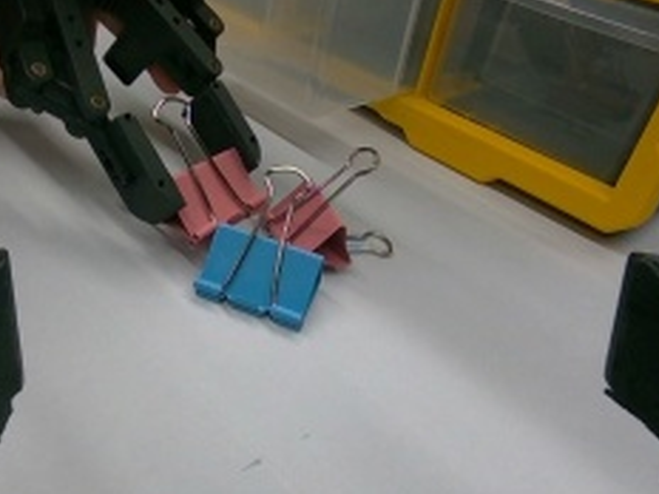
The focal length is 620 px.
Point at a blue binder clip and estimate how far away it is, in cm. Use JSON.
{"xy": [259, 276], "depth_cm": 22.3}
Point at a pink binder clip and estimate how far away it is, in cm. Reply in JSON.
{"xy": [217, 188], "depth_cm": 24.5}
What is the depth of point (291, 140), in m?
0.35
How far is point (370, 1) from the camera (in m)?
0.30
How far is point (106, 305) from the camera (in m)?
0.22
